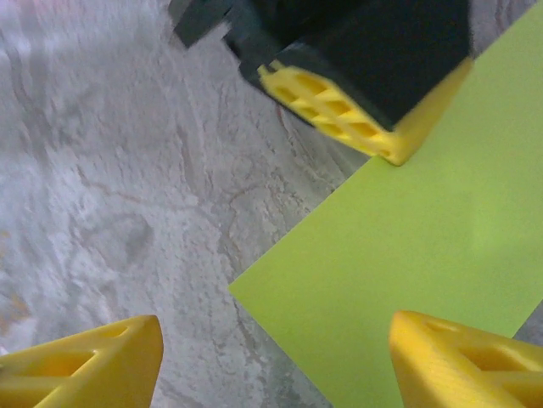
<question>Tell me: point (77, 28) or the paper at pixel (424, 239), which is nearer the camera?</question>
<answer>the paper at pixel (424, 239)</answer>
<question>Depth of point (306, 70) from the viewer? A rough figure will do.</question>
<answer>about 9 cm</answer>
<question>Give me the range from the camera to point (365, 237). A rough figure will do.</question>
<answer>about 12 cm</answer>
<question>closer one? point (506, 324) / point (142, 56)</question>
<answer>point (506, 324)</answer>
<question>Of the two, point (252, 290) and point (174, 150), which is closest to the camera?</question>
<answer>point (252, 290)</answer>
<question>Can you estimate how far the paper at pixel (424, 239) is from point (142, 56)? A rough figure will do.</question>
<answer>about 20 cm</answer>
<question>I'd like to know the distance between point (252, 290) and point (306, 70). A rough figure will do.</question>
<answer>about 7 cm</answer>
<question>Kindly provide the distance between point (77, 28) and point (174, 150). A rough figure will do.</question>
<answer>about 13 cm</answer>
